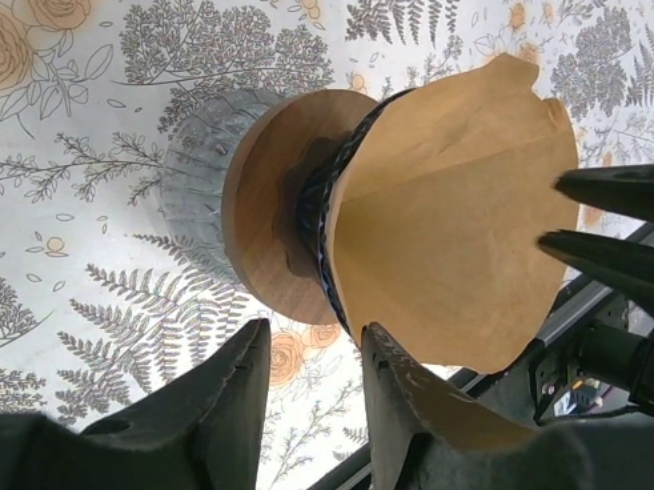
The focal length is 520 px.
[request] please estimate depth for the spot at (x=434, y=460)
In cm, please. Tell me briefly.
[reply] The camera is separated from the spot at (x=434, y=460) by 7.2 centimeters.
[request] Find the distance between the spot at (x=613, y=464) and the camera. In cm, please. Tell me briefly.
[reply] The depth of the spot at (x=613, y=464) is 3.6 centimeters.
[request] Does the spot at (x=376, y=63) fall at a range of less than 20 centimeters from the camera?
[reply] Nope.
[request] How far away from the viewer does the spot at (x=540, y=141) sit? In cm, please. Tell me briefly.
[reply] The distance between the lens and the spot at (x=540, y=141) is 18.1 centimeters.
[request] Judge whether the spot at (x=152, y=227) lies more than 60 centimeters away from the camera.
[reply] Nope.
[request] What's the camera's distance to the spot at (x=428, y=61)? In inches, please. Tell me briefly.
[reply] From the lens, the spot at (x=428, y=61) is about 15.2 inches away.
